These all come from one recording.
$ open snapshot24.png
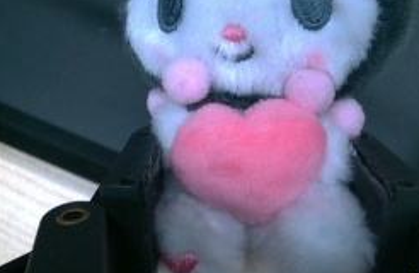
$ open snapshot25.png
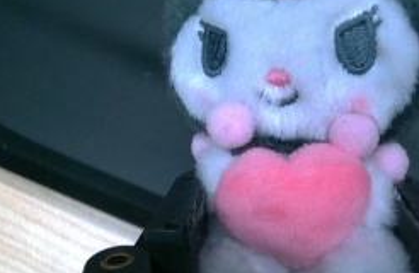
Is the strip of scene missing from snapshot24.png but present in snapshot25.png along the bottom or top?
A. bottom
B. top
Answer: B.
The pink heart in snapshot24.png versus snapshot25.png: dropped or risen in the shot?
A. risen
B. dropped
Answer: A.
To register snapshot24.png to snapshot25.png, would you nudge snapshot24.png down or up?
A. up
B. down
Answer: B.
